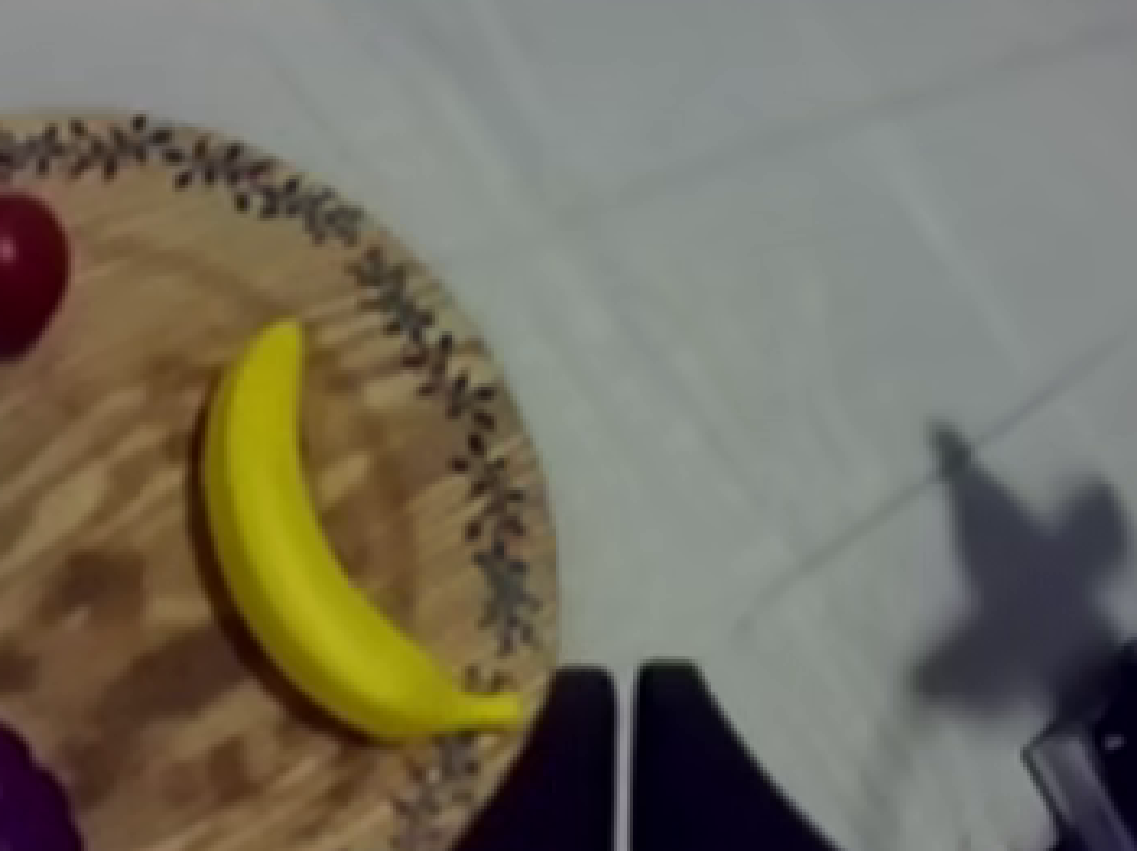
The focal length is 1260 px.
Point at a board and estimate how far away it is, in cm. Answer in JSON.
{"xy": [102, 560], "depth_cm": 39.6}
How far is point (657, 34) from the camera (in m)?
0.61
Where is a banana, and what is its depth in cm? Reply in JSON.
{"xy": [284, 550], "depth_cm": 38.8}
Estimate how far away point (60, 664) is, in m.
0.38
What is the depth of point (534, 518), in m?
0.46
